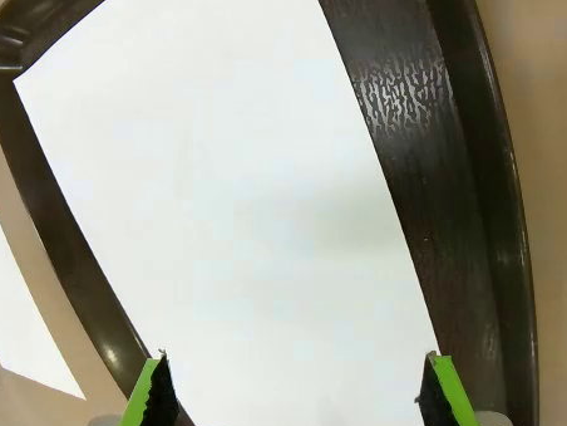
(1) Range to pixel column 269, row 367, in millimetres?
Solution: Pixel column 269, row 367 sits about 269 millimetres away.
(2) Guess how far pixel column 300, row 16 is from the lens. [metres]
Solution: Close to 0.177 metres.
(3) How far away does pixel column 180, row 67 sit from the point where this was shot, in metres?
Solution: I'd say 0.210 metres.
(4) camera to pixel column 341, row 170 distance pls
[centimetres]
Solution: About 19.7 centimetres from the camera.
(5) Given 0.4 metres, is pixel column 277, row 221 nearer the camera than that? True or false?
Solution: true
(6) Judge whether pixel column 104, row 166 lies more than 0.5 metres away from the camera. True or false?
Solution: false
